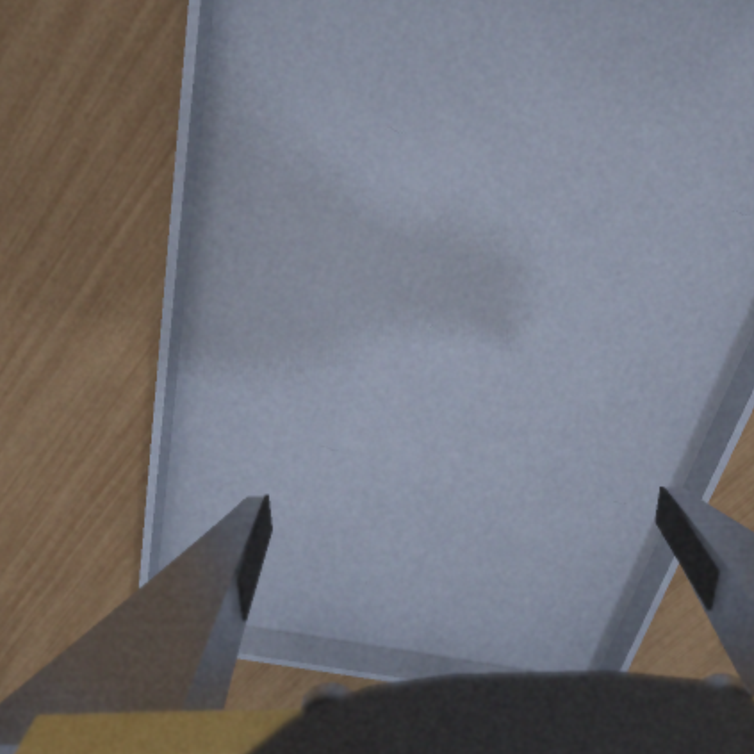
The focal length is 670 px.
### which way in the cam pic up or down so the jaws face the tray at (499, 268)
Up.

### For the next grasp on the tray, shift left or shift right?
Right.

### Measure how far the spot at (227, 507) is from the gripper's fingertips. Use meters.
0.085 meters.

